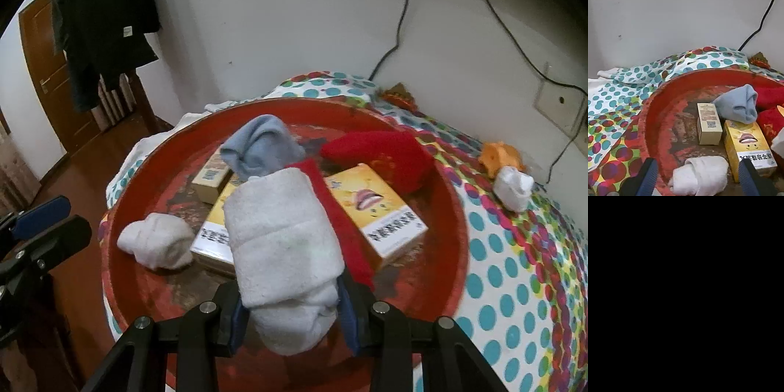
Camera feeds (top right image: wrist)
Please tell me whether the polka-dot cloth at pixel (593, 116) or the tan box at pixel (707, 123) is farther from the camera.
the polka-dot cloth
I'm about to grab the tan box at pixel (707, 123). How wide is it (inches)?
approx. 1.3 inches
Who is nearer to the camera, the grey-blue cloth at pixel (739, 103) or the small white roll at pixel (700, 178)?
the small white roll
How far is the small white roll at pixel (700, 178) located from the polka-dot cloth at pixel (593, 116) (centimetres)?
approx. 36.8 centimetres
